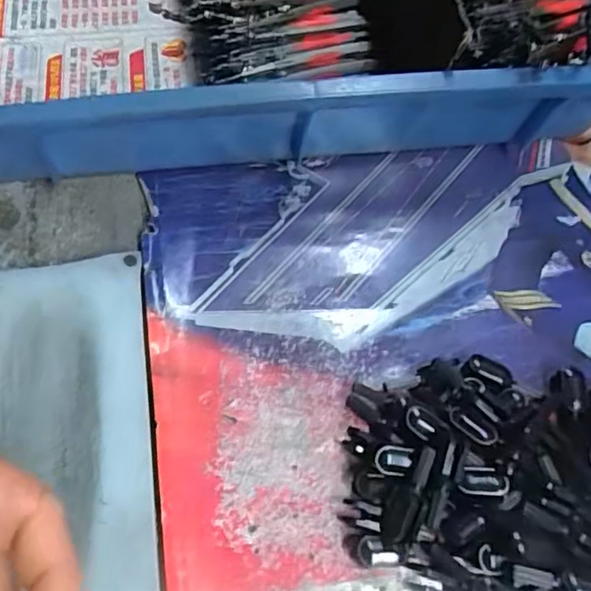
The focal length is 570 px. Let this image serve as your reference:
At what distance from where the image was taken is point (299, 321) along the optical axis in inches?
12.96

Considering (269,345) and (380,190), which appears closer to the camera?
(269,345)

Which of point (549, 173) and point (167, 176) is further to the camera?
point (549, 173)

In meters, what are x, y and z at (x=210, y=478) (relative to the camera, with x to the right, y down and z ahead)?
(-0.043, 0.089, 0.292)

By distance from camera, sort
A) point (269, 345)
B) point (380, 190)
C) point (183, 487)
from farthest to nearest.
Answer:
point (380, 190) > point (269, 345) > point (183, 487)

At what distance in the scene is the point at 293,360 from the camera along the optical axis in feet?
1.05

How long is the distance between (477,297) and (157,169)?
207 millimetres

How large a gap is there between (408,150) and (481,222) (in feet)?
0.21

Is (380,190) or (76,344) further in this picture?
(380,190)

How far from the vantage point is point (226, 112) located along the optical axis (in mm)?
289

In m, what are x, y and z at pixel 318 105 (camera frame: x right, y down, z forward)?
(0.012, -0.101, 0.298)

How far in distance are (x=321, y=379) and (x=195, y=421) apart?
70 mm

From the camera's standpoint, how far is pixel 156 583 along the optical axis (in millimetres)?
269

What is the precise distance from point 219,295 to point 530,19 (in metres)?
0.23

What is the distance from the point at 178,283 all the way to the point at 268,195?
0.271 feet

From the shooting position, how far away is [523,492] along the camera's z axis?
288mm

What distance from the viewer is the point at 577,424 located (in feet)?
1.04

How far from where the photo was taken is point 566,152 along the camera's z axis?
1.310 ft

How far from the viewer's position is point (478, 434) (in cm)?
29.8

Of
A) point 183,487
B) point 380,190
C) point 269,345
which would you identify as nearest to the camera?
point 183,487

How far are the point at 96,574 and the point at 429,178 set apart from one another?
0.29m

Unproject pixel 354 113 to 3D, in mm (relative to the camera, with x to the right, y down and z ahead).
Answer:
(32, -101, 313)

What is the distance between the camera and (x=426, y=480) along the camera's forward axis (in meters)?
0.28
